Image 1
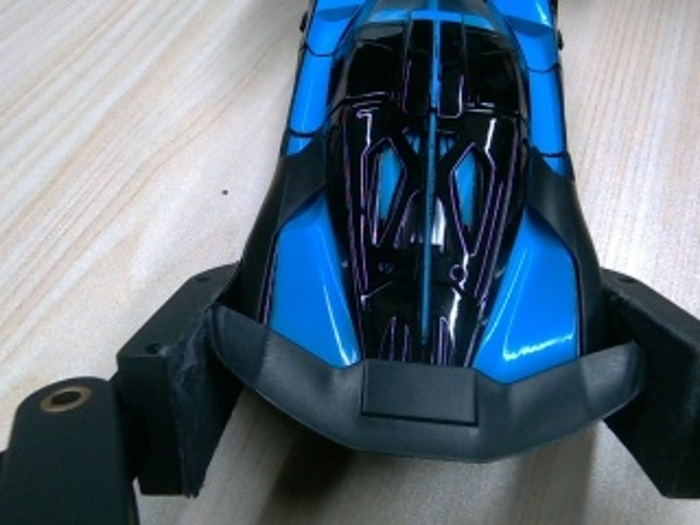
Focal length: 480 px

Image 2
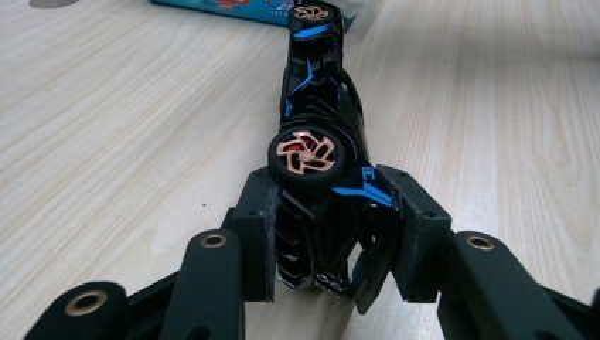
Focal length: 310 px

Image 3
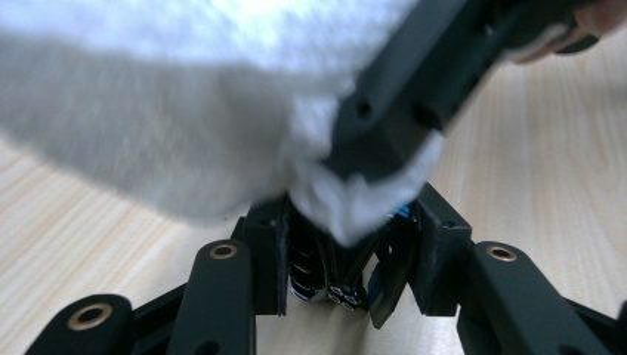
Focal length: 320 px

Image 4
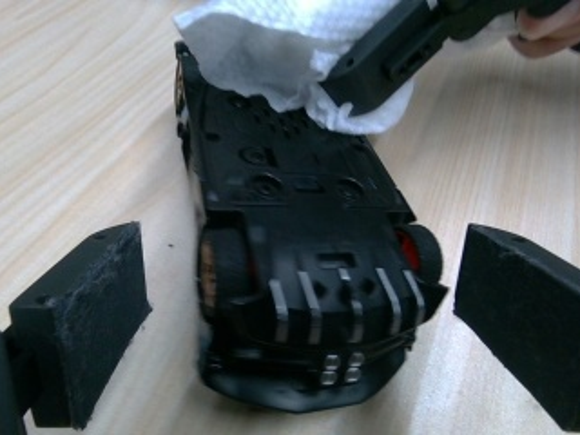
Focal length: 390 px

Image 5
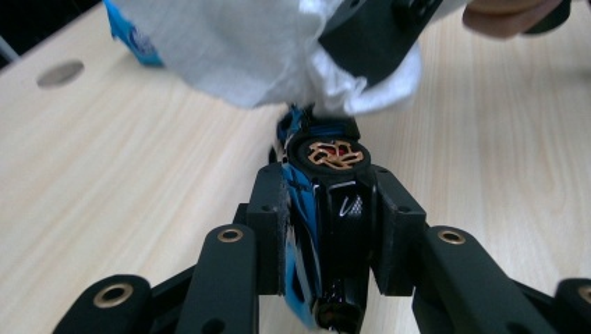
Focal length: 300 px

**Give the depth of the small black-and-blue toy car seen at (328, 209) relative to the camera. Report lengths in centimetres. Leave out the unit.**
7.5

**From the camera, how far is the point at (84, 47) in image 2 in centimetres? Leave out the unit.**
25.2

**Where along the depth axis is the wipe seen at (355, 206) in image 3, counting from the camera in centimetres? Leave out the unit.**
6.4

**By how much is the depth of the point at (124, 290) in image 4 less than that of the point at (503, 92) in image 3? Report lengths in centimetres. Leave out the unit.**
13.5

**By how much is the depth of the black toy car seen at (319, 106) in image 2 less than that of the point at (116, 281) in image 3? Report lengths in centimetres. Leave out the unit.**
2.7

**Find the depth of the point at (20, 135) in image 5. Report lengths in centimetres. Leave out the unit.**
27.2

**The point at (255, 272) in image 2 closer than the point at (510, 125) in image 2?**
Yep.

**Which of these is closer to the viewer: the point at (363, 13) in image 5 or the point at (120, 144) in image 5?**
point at (363, 13) in image 5

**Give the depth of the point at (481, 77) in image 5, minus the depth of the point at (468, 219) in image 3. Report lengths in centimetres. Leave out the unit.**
9.6

